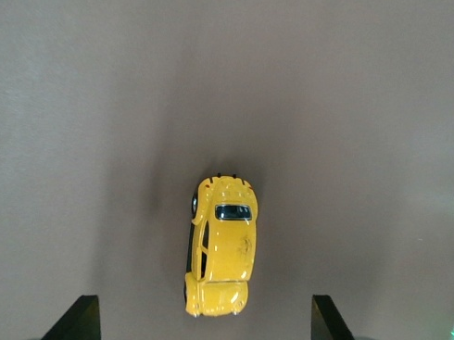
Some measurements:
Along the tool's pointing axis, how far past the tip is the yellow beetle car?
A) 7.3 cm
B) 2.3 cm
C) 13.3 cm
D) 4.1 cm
A
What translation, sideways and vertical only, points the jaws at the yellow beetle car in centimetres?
Right: 0.5 cm / up: 0.5 cm.
